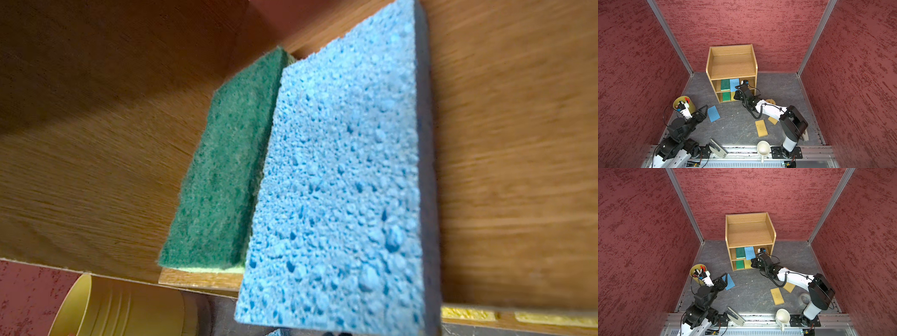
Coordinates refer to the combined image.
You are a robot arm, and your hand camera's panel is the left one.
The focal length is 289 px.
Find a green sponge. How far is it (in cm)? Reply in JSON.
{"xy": [220, 167], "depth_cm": 15.3}
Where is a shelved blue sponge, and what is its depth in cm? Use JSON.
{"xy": [340, 167], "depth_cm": 10.3}
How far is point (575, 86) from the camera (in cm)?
8.0
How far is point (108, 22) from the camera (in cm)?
18.8
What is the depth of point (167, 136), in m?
0.21
